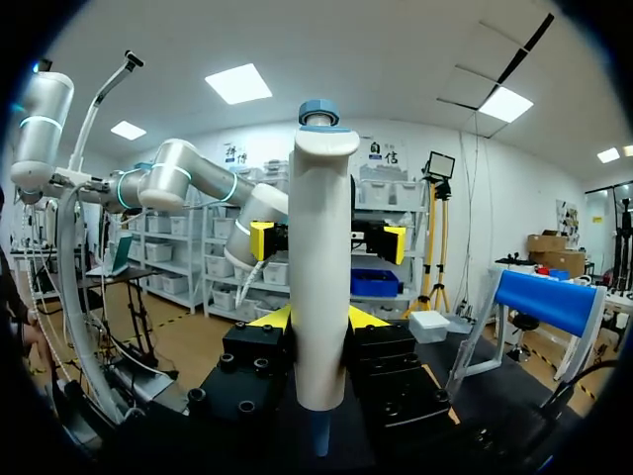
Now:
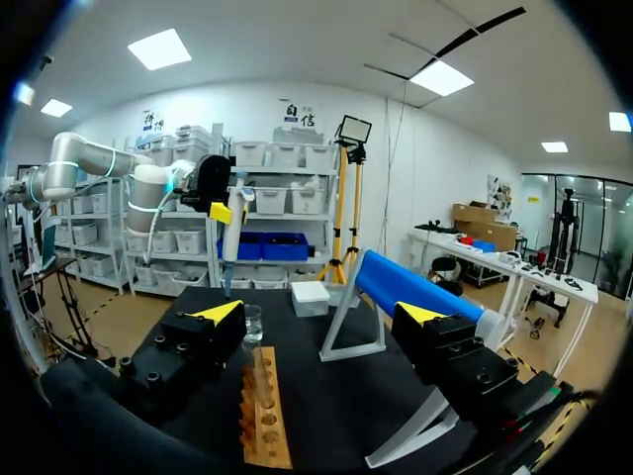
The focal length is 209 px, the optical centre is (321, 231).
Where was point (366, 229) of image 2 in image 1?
[450, 265]
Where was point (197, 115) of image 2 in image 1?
[280, 151]
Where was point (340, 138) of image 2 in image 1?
[429, 174]
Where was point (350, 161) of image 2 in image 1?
[436, 198]
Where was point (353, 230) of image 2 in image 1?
[440, 266]
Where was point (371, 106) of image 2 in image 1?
[447, 140]
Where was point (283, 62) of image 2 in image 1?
[362, 100]
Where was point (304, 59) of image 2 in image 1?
[381, 96]
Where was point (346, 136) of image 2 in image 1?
[434, 172]
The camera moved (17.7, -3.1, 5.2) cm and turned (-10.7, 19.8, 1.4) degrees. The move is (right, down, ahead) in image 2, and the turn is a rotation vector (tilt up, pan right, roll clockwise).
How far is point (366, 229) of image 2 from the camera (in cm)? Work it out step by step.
In image 1: (450, 265)
Lens distortion: too large to triangulate
Depth by eye ≈ 261.7 cm
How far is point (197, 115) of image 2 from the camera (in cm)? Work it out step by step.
In image 1: (280, 151)
Lens distortion: too large to triangulate
Depth by eye ≈ 195.8 cm
